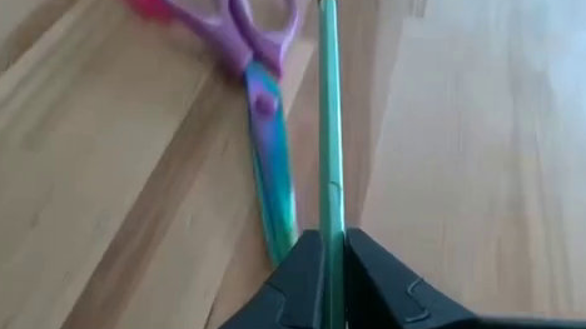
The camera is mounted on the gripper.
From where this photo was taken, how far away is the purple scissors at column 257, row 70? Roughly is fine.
The camera is 199 mm from the purple scissors at column 257, row 70.
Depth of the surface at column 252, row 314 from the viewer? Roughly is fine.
The surface at column 252, row 314 sits about 63 mm away.
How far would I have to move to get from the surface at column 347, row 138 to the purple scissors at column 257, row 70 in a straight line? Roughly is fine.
Around 55 mm, point to point.
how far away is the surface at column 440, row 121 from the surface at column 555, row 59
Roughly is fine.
The distance is about 103 mm.
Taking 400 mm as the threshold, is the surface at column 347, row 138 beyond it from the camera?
no
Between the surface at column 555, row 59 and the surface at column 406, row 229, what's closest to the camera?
The surface at column 406, row 229 is closest.
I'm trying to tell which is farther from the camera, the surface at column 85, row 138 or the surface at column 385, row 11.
the surface at column 385, row 11
